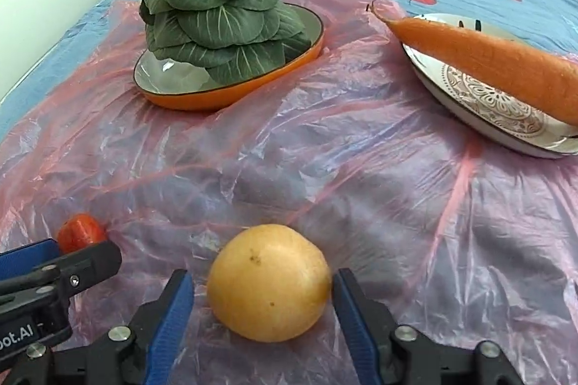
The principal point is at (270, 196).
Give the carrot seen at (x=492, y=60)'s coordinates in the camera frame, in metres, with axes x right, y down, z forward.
(0.159, -0.093, 0.147)
